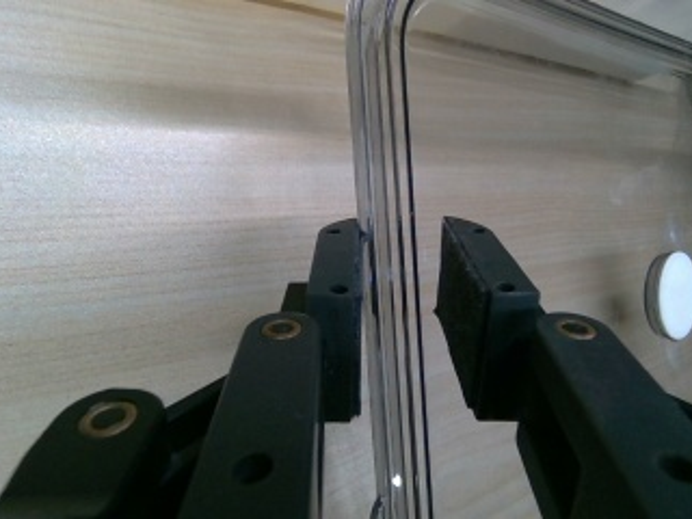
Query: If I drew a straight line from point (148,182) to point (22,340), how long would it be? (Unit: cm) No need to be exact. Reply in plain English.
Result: The distance of point (148,182) from point (22,340) is about 4 cm.
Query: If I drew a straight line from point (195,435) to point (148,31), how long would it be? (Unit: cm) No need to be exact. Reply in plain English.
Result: The distance of point (195,435) from point (148,31) is about 11 cm.
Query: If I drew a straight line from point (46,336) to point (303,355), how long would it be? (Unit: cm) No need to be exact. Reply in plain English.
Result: The distance of point (46,336) from point (303,355) is about 7 cm.
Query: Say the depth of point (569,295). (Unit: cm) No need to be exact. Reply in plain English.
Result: The range from the camera to point (569,295) is 19 cm.
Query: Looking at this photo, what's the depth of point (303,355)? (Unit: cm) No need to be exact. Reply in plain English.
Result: In this image, the depth of point (303,355) is roughly 7 cm.
